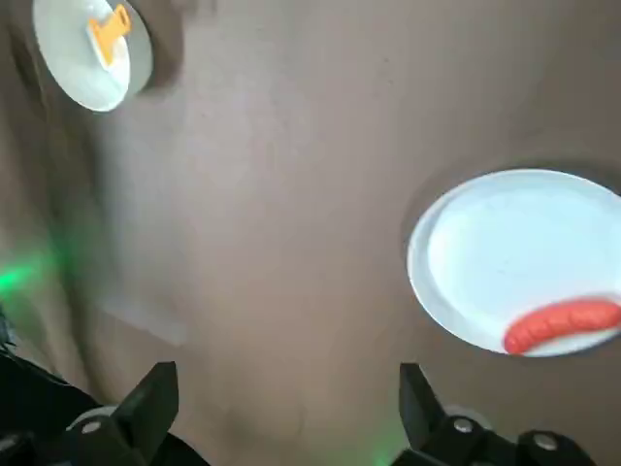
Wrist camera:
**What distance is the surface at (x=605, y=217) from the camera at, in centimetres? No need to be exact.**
It's 28 cm away.

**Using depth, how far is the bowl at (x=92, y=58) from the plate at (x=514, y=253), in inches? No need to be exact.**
~19 in

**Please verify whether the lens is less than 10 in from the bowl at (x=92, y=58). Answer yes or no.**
No.

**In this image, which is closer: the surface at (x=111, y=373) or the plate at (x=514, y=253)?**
Looks like the plate at (x=514, y=253).

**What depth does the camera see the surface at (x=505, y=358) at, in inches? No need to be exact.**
Its depth is about 15 in.

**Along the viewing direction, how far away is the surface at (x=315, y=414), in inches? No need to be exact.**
21 in or so.

